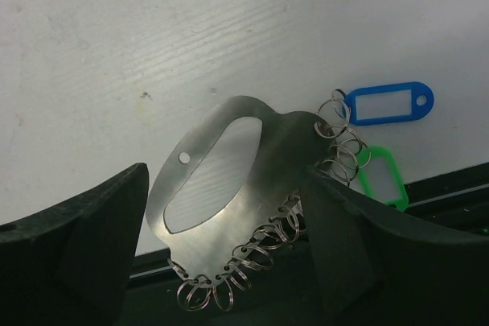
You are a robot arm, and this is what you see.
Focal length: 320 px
If you scatter-plot the objects' pixel coordinates on matplotlib's default y-up axes without inverting them, which of the blue tag @ (388, 103) or the green tag @ (380, 177) is plotted lower?
A. the blue tag
B. the green tag
A

Suppose the blue tag @ (388, 103) were carried across to the other side of the gripper. Would the gripper then be to the right of it, as the camera sees it?
A. yes
B. no
A

